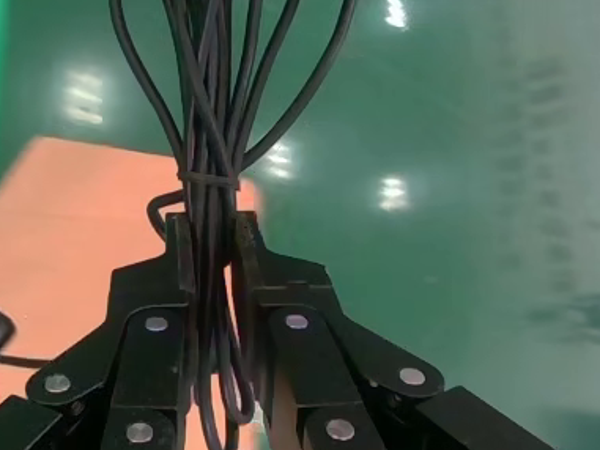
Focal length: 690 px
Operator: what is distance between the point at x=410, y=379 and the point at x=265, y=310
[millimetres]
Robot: They're about 27 mm apart.
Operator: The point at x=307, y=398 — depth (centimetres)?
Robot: Maybe 9.6 cm.
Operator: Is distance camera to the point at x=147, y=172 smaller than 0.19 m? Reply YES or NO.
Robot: NO
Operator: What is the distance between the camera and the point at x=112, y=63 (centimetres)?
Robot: Roughly 53.3 cm from the viewpoint.
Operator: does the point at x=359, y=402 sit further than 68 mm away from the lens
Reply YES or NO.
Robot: YES
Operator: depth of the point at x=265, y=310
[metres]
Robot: The depth is 0.120 m.
